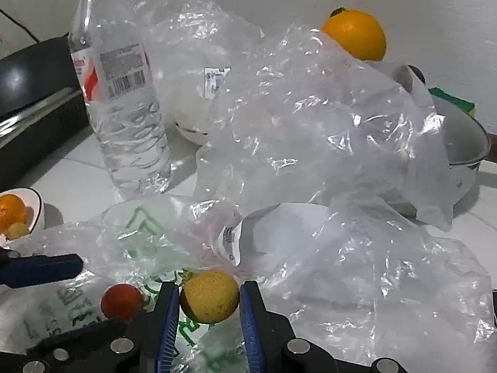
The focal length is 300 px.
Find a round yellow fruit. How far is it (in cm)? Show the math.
Position in the image: (211, 293)
Opposite edges: (206, 271), (213, 323)
Apparent span = sqrt((213 - 206)**2 + (323 - 271)**2) = 52 px
True span ~ 2.2 cm
Depth = focal length * true span / apparent span = 300 * 2.2 / 52 = 12.7 cm
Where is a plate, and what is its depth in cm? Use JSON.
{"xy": [32, 199], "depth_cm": 28.6}
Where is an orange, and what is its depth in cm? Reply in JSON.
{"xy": [355, 30], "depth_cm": 29.6}
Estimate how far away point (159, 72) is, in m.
0.31
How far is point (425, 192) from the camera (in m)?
0.10
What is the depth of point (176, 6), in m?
0.33
